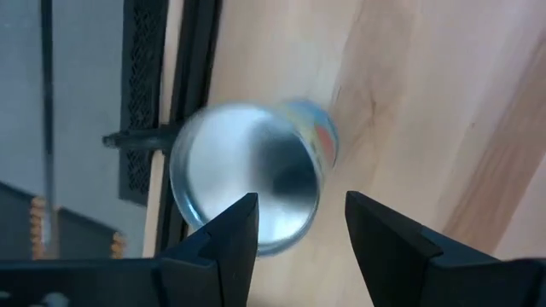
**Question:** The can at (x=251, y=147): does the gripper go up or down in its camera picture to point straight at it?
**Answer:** Up

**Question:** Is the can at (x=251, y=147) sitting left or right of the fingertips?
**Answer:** Left

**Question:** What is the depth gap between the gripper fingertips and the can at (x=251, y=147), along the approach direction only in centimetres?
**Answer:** 1.4 cm

